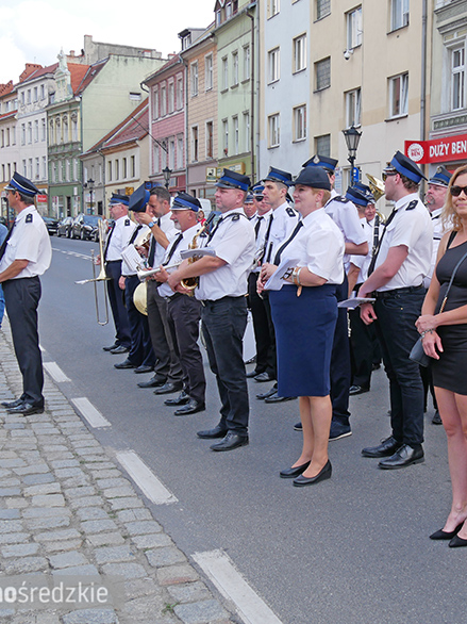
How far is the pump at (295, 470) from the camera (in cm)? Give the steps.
Opposite edges: (279, 475), (309, 464)
Actual size parallel to the image plane ≈ 18.5 cm
Apparent size = √((309 - 279)² + (475 - 464)²) = 32 px
Focal length ≈ 910 px
Depth = focal length · actual size / apparent size = 910 · 18.5 / 32 = 526.1 cm
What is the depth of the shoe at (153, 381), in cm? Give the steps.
Opposite edges: (137, 384), (166, 379)
Actual size parallel to the image plane ≈ 26.9 cm
Apparent size = √((166 - 137)² + (384 - 379)²) = 29 px
Depth = focal length · actual size / apparent size = 910 · 26.9 / 29 = 844.1 cm
